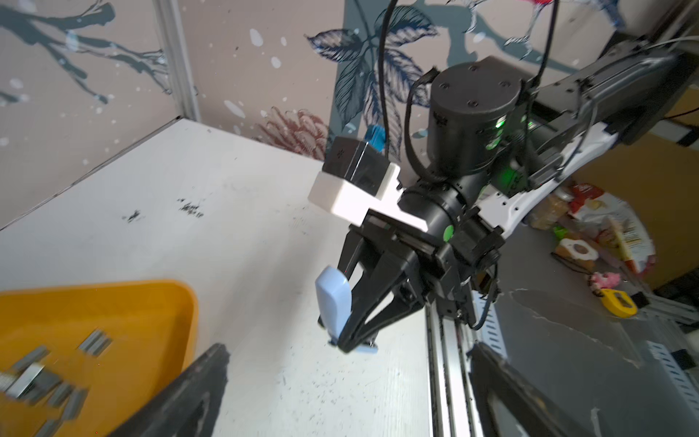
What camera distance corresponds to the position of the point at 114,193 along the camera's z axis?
1.574ft

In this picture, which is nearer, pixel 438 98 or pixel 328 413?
pixel 438 98

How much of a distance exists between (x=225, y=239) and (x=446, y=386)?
17.35 inches

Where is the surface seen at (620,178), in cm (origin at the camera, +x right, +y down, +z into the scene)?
(67.0, -7.8, 60.3)

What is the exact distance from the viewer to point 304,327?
387 mm

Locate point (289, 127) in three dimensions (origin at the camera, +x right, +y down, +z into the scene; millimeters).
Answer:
(-169, -232, 717)

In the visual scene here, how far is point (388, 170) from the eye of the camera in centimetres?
16.2

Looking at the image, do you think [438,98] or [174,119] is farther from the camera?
[174,119]

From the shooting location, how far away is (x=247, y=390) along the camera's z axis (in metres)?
0.318

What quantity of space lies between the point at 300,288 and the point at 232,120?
1.834 ft

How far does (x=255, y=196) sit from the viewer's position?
21.82 inches

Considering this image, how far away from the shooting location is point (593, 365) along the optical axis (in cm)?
44.2

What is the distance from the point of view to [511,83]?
0.552 ft

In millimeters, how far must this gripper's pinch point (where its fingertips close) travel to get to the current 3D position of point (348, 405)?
304

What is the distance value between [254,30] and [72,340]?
61.7 cm

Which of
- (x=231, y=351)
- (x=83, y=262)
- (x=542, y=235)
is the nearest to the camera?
(x=231, y=351)

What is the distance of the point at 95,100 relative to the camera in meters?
0.506

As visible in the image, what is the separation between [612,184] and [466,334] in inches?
21.91

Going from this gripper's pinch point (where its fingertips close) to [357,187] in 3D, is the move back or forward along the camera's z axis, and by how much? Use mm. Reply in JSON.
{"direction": "forward", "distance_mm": 55}

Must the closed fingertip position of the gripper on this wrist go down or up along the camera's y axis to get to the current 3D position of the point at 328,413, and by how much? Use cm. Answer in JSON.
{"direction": "down", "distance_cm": 19.3}

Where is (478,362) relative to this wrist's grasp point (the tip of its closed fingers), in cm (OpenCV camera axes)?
(4.8, -0.1, -0.6)

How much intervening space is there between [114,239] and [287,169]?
359 mm

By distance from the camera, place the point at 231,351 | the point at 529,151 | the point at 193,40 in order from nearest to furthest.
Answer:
the point at 529,151
the point at 231,351
the point at 193,40

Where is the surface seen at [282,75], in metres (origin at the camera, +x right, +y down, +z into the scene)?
(-0.165, -0.324, 0.621)

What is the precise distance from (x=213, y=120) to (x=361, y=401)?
2.576ft

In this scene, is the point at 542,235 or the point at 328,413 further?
the point at 542,235

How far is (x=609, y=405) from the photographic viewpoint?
399 millimetres
